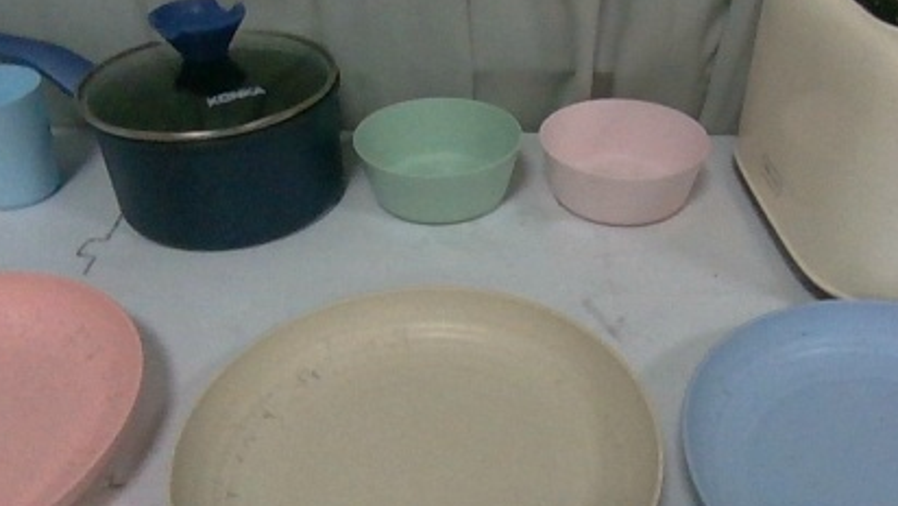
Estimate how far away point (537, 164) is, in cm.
63.0
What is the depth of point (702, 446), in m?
0.40
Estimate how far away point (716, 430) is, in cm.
42.2
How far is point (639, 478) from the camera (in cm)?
38.5
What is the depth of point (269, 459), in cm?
41.7
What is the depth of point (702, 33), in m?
0.63
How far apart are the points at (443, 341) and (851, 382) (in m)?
0.22
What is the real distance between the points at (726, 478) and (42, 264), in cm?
47.3
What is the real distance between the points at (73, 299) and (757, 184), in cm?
44.5
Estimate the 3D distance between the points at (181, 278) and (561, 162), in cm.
27.3
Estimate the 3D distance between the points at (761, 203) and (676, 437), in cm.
23.6
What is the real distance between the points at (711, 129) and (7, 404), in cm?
51.5
